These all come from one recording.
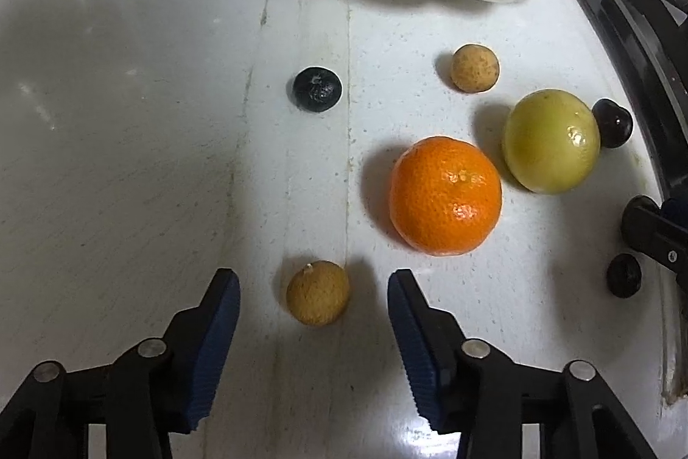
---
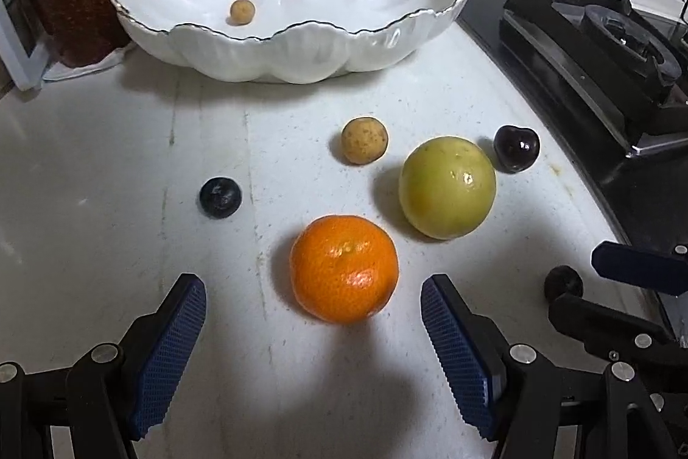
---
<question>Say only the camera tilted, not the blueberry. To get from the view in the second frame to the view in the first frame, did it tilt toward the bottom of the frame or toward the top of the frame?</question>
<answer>toward the bottom of the frame</answer>
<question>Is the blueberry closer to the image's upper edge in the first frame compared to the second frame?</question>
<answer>yes</answer>
